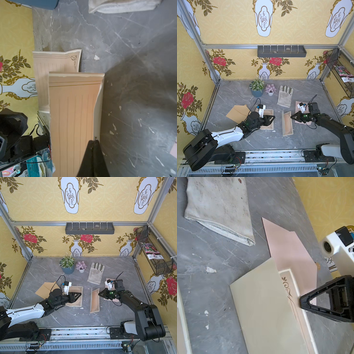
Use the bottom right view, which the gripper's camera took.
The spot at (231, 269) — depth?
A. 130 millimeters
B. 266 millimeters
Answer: B. 266 millimeters
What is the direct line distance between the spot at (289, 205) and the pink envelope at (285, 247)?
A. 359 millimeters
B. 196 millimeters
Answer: B. 196 millimeters
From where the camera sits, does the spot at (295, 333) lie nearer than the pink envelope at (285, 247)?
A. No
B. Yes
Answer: B. Yes
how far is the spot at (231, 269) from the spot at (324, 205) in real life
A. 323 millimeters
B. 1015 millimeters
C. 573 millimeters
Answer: C. 573 millimeters
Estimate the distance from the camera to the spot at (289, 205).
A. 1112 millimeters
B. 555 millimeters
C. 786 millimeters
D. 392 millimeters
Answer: B. 555 millimeters
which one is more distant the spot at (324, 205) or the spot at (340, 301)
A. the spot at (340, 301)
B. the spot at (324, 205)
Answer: B. the spot at (324, 205)
